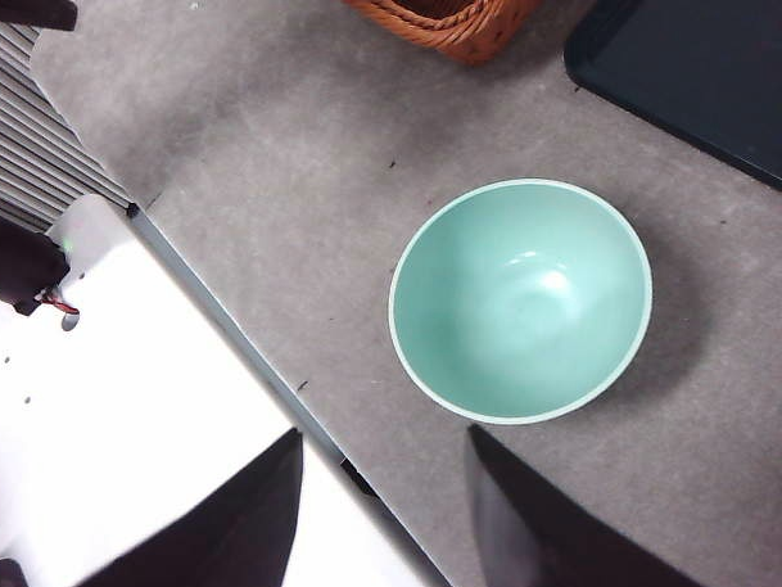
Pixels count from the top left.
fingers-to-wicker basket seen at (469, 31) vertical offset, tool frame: 3.9 inches up.
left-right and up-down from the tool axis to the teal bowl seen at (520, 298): 3.0 inches right, then 1.5 inches down.
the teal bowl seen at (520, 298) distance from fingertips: 8.3 inches.
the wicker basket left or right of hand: Right.
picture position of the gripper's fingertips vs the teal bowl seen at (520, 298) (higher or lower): Lower.
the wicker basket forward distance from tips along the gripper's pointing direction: 10.0 inches.
